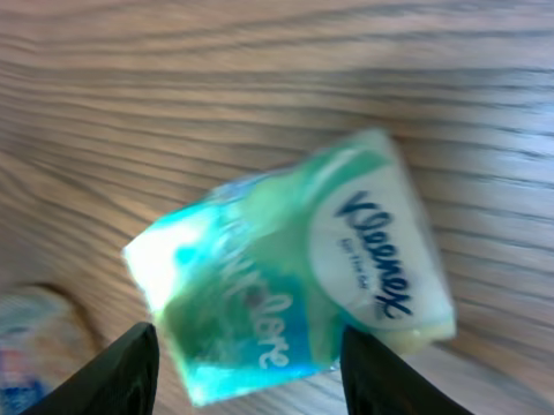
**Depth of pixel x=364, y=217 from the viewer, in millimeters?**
Pixel x=364, y=217 sits about 86 millimeters away.

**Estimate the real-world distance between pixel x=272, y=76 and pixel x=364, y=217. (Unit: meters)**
They're about 0.056 meters apart.

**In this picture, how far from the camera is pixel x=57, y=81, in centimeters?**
The depth is 14.7 centimeters.

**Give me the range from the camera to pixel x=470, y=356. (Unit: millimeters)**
Estimated at 104 millimeters.

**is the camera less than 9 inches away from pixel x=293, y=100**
yes

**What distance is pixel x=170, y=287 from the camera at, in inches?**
It's roughly 3.7 inches from the lens.

